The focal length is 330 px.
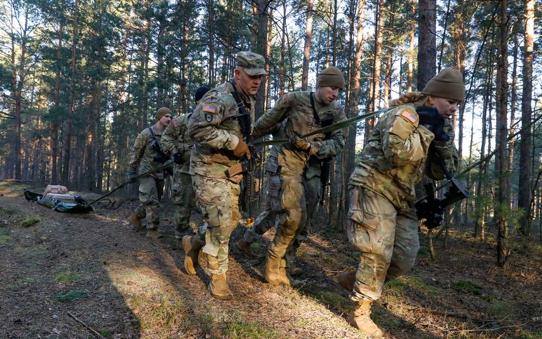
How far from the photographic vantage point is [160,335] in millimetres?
2676

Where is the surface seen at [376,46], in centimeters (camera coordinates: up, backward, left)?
(377, -1018, -322)

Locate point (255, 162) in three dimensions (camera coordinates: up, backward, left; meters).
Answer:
(0.10, -4.28, 0.20)

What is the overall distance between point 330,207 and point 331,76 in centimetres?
527

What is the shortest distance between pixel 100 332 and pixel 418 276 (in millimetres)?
4449

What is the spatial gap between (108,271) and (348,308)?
9.49 feet

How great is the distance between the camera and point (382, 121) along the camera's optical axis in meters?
3.12

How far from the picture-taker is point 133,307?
10.3ft

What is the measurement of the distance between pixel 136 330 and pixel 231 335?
80 centimetres

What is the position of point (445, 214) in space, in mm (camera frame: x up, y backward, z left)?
(-934, -6902, -3632)

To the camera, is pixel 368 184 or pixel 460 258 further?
pixel 460 258

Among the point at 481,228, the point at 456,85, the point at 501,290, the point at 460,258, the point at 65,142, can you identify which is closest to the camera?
the point at 456,85

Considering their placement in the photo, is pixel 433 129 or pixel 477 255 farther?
pixel 477 255

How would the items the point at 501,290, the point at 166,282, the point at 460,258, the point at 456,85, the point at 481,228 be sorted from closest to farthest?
the point at 456,85 → the point at 166,282 → the point at 501,290 → the point at 460,258 → the point at 481,228

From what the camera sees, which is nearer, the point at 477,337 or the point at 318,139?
the point at 477,337

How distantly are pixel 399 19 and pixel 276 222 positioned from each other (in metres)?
14.8

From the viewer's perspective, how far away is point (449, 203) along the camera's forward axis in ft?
10.5

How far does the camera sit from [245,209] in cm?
416

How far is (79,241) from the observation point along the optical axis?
5703 mm

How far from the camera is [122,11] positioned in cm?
1762

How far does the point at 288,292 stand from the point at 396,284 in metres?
1.70

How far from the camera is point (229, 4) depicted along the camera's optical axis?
38.4 feet

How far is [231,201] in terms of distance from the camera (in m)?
3.95
